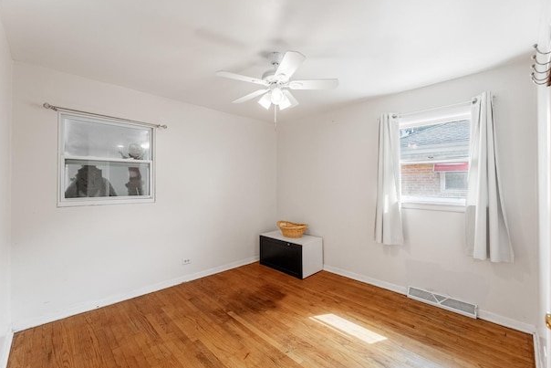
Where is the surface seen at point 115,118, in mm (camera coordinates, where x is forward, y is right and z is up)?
(2785, -1827, 751)

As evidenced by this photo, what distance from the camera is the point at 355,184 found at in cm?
346

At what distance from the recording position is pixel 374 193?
3.25 meters

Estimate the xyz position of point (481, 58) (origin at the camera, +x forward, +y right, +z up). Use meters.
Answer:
(2.20, 1.83, 1.12)

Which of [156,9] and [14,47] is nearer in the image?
[156,9]

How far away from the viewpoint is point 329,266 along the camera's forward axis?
149 inches

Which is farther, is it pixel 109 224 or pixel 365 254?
pixel 365 254

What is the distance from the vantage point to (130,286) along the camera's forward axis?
2905 millimetres

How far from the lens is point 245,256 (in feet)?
13.5

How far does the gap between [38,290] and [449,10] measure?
407 cm

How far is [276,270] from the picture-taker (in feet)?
12.5

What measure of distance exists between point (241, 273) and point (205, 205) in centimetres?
115

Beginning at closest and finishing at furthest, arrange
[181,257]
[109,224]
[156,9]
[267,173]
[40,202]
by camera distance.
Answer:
[156,9] < [40,202] < [109,224] < [181,257] < [267,173]

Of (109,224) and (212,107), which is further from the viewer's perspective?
(212,107)

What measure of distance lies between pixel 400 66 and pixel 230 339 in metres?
2.95

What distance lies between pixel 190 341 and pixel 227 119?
2963 mm

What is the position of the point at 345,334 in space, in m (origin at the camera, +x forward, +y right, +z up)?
(2.22, 0.63, -1.35)

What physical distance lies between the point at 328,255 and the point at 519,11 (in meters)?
3.21

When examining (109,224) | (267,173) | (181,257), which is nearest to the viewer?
(109,224)

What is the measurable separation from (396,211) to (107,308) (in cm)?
344

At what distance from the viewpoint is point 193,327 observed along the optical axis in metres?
2.33

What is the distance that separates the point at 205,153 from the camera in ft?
11.9

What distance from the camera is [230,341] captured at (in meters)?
2.12
